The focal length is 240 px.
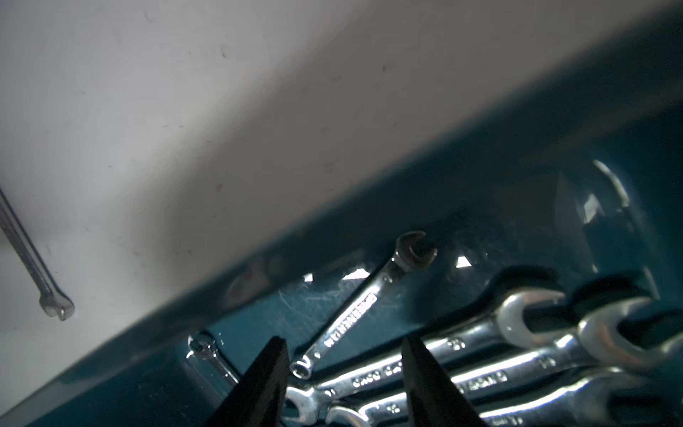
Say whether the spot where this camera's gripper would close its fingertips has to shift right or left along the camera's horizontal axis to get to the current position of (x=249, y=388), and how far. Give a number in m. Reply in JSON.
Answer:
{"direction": "left", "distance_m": 0.027}

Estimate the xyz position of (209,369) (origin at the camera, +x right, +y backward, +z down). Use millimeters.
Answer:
(-80, -143, 88)

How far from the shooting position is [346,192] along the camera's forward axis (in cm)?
9.4

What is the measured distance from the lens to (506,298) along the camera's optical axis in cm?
9.2

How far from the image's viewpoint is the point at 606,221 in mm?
79

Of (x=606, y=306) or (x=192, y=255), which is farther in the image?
(x=192, y=255)

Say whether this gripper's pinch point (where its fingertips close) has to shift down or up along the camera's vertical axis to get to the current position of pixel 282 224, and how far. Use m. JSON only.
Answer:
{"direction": "up", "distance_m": 0.045}

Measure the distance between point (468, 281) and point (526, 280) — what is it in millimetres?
20

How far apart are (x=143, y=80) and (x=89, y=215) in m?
0.08

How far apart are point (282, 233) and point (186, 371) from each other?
0.380 ft

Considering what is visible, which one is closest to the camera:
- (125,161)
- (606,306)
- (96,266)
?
(606,306)

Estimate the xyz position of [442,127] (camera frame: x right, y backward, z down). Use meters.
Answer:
(0.033, -0.080, -0.026)

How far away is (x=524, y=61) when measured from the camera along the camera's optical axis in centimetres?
7.0

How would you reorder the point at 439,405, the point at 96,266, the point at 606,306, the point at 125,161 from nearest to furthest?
the point at 439,405, the point at 606,306, the point at 125,161, the point at 96,266

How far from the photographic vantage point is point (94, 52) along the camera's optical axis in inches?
3.74

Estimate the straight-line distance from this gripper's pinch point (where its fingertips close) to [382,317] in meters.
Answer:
0.02

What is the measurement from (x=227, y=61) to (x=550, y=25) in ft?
0.33

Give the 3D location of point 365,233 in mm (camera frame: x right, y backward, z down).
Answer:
(10, -98, 9)

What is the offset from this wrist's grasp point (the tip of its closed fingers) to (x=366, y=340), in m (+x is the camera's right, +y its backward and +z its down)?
(0.011, -0.019, 0.007)

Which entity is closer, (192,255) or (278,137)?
(278,137)

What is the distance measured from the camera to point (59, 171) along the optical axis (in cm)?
12.1

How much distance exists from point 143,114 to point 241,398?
107mm

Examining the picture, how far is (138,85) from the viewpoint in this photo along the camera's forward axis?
9.6 cm

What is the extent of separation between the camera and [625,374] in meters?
0.09

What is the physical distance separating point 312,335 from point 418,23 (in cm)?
12.8

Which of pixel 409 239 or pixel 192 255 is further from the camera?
pixel 192 255

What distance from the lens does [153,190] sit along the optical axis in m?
0.11
